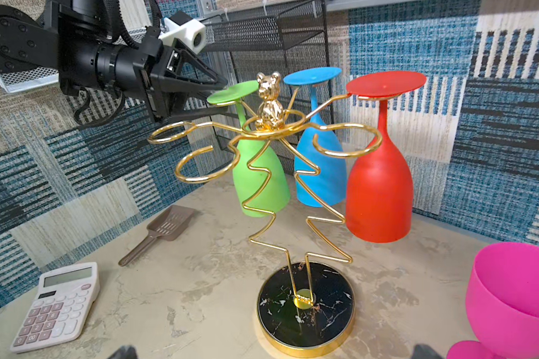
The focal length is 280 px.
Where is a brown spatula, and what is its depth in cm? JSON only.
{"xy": [172, 221], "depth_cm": 70.2}
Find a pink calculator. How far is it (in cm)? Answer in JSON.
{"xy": [53, 323], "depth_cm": 49.4}
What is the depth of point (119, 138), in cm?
71.5
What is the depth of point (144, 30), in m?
0.686
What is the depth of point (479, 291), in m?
0.254
